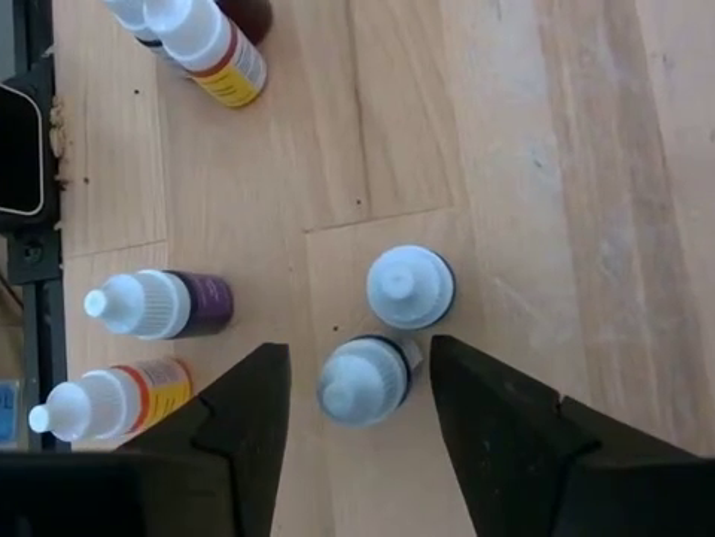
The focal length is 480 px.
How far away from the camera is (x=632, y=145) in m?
0.124

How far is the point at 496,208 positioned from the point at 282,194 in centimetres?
6.1

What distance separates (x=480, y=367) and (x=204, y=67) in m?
0.103

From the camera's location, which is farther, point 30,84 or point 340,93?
point 30,84

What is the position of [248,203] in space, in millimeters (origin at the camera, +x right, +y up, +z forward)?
(-34, 20, 147)

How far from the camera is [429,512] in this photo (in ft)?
0.417

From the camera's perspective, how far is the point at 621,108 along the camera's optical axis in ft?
0.412

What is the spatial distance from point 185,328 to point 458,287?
0.073 meters

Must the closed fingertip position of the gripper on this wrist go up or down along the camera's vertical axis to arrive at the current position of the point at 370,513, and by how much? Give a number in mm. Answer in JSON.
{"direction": "down", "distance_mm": 47}

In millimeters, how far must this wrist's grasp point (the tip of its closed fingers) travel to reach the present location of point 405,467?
41

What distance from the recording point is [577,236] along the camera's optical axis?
0.125m

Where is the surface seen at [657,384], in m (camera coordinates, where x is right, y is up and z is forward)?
(0.070, -0.027, 0.118)

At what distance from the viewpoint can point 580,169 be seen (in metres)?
0.126

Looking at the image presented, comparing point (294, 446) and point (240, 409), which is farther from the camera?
point (294, 446)

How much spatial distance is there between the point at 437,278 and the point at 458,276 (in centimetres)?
3.9

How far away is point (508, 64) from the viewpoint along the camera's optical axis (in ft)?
0.436

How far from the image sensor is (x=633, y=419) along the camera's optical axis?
11.9 centimetres

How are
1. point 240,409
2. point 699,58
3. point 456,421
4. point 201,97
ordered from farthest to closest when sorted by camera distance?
point 201,97, point 699,58, point 456,421, point 240,409

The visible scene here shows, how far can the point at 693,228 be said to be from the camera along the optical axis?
0.120 meters

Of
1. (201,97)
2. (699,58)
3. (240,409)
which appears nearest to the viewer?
(240,409)

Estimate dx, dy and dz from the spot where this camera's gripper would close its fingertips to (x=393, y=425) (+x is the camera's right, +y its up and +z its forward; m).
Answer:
(0.009, -0.023, 0.022)

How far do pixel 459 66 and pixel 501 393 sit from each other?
9.5 centimetres

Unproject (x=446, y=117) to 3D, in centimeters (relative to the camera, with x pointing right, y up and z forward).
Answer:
(2.4, 4.1, 13.5)

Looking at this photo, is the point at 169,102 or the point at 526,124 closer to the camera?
the point at 526,124

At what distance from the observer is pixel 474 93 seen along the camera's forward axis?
0.134m

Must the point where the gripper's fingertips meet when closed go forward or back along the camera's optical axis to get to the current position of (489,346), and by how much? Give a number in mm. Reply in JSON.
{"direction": "forward", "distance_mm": 18}

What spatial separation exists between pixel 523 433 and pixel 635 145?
0.087 metres
